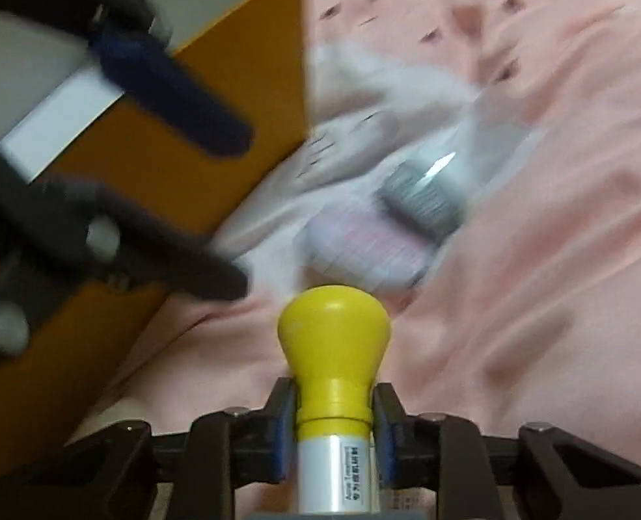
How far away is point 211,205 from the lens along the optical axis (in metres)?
0.23

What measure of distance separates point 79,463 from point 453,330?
152mm

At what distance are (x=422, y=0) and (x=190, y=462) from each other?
0.38m

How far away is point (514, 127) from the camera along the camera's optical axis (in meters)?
0.23

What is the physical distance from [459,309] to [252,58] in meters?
0.14

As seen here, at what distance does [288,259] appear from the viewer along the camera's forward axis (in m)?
0.24

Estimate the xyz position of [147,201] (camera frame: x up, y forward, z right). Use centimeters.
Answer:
(2.4, 18.9, -7.0)

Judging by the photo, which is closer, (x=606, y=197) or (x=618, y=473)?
(x=618, y=473)

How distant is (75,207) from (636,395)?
5.34 inches

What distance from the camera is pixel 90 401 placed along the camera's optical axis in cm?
20.8

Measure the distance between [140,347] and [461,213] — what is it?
0.16 metres

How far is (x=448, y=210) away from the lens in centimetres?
21.9

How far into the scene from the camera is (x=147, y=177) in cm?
18.2

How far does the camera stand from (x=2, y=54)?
0.27 m

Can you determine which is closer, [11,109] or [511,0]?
[511,0]

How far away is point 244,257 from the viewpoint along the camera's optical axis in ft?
0.80

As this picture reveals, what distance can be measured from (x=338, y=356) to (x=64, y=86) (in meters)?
0.33

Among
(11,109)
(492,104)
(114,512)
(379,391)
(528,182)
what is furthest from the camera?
(11,109)

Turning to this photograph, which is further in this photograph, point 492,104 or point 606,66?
point 492,104

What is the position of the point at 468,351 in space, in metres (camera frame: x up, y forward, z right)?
(-0.036, 0.183, 0.058)

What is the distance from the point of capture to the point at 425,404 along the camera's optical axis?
0.18 meters

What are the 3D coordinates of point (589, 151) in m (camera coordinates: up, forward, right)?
(0.046, 0.177, 0.111)

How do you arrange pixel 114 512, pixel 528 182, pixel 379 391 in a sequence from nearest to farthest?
pixel 114 512
pixel 379 391
pixel 528 182
